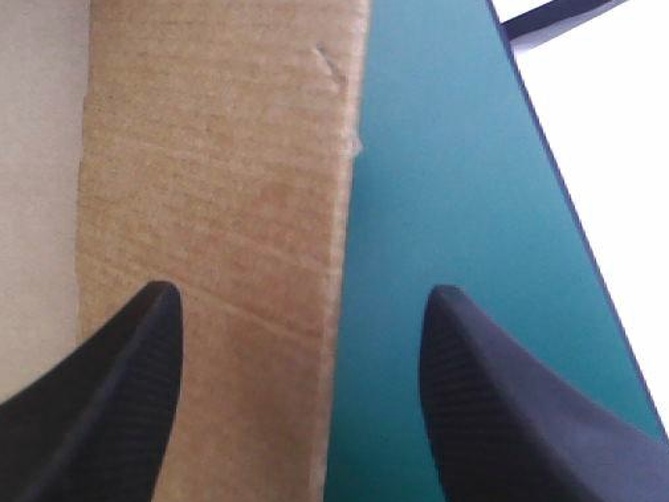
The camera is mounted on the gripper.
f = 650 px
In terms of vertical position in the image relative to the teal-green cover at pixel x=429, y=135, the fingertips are further down.
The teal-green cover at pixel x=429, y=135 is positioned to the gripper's right.
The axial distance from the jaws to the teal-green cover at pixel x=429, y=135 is 0.09 m.
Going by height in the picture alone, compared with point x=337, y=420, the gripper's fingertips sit higher.
